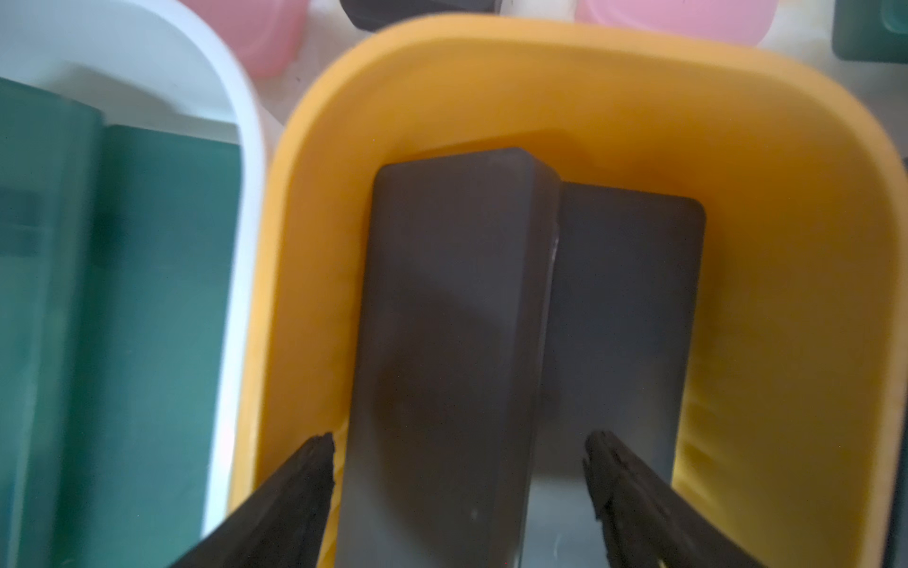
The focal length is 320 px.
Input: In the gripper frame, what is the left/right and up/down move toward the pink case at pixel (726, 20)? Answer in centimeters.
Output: It's 10.5 cm to the right and 11.9 cm up.
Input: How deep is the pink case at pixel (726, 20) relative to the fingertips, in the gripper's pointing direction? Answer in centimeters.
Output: Approx. 10.0 cm.
